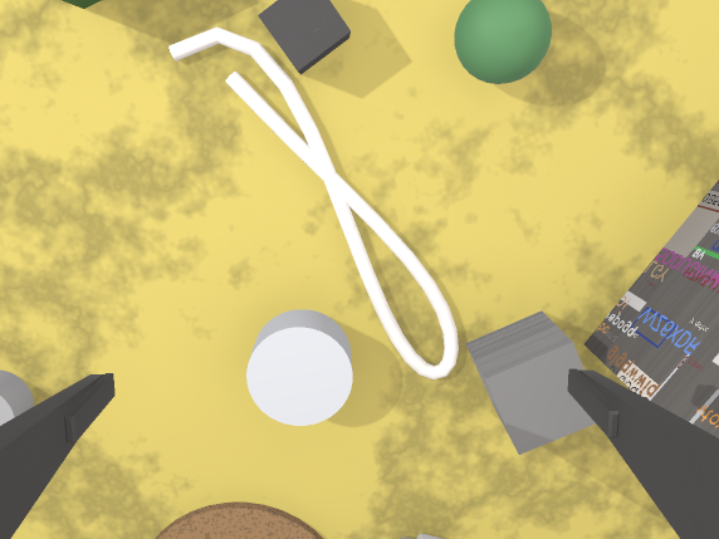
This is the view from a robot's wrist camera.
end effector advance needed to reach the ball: 7.2 cm
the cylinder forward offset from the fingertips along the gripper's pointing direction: 8.8 cm
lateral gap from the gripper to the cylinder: left 1.4 cm
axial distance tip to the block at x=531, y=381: 7.6 cm
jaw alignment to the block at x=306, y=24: left 1.1 cm / up 8.9 cm
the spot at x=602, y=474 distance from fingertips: 18.1 cm
